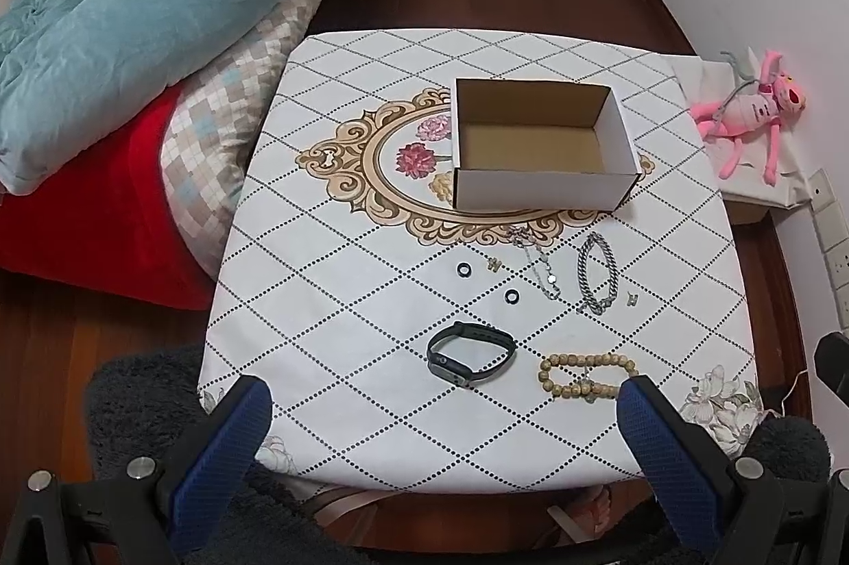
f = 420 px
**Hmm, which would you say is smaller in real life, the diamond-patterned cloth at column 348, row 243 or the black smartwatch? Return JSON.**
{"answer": "black smartwatch"}

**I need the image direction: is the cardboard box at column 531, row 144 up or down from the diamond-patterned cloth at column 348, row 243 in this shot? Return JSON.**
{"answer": "up"}

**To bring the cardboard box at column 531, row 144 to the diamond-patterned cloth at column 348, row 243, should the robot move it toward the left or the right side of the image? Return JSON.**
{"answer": "left"}

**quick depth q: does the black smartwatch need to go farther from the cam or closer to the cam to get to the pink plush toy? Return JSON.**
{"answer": "farther"}

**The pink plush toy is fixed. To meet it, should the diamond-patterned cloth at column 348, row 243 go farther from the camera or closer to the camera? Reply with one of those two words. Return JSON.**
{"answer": "farther"}

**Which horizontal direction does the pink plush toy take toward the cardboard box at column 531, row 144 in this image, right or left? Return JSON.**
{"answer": "left"}

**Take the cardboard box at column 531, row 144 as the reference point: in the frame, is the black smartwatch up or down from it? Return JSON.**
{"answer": "down"}

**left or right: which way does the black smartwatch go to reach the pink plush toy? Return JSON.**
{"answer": "right"}

